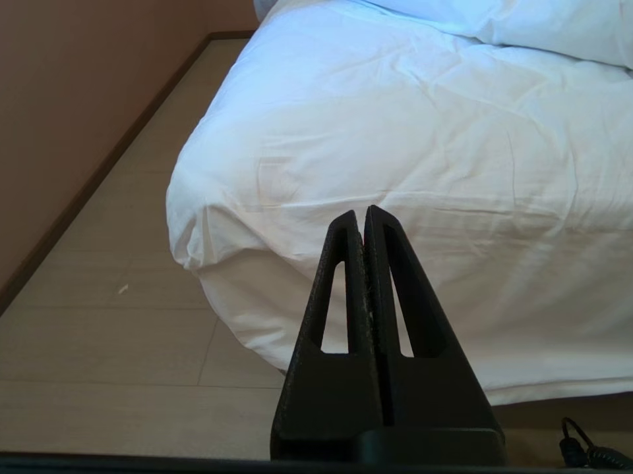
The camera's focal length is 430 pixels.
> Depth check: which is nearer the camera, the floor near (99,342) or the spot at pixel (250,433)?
The spot at pixel (250,433).
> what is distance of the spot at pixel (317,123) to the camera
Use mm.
It's about 477 mm away.
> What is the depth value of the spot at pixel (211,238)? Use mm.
Depth: 449 mm.
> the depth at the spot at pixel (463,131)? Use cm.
Somewhere near 43.3 cm.
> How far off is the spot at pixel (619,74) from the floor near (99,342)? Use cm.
Estimated: 107.7 cm.
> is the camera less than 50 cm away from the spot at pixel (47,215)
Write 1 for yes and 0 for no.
0
